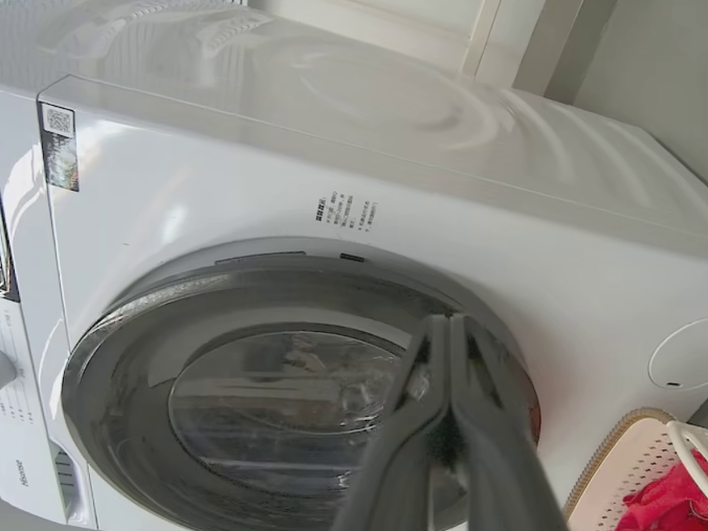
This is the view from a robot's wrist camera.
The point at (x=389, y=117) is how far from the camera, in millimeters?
548 mm
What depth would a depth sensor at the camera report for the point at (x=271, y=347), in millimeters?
527 mm
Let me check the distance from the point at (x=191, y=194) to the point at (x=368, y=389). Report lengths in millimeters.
283 mm
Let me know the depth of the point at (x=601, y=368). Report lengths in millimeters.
531 mm
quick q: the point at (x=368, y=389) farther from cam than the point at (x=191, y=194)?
yes
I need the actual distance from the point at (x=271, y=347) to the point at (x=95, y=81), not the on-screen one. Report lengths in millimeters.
274 mm
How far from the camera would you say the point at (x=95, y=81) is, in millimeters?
463 mm
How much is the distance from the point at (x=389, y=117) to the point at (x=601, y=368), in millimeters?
355 mm
